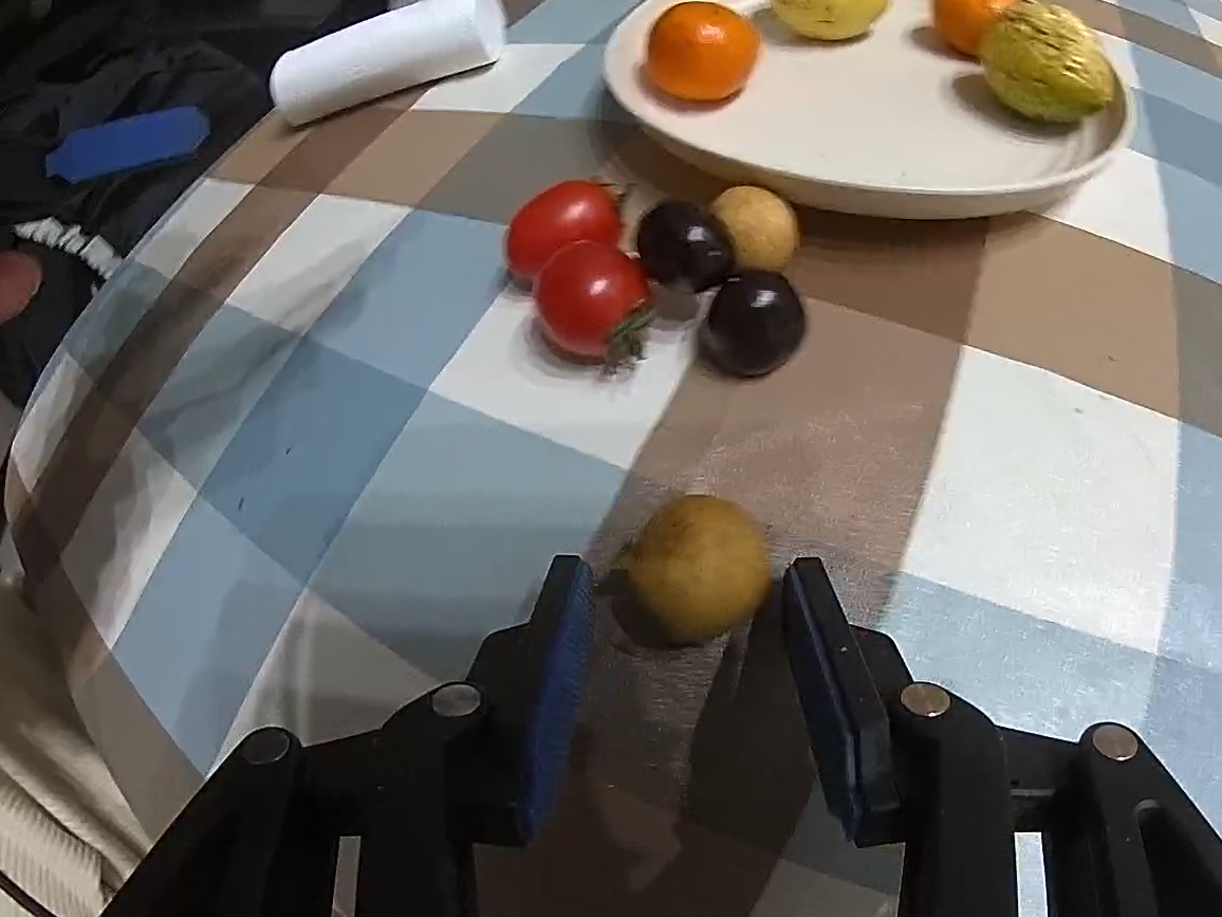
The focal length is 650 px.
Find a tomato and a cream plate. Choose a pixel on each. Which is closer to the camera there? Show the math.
Tomato: at (574, 212), depth ≈ 16.9 cm
Cream plate: at (891, 126), depth ≈ 20.7 cm
Comparison: 16.9 < 20.7
Answer: tomato
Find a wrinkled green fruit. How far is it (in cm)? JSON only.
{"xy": [1043, 63], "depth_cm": 17.2}
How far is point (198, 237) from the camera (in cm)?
25.5
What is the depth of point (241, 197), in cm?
26.5
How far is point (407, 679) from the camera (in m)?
0.132
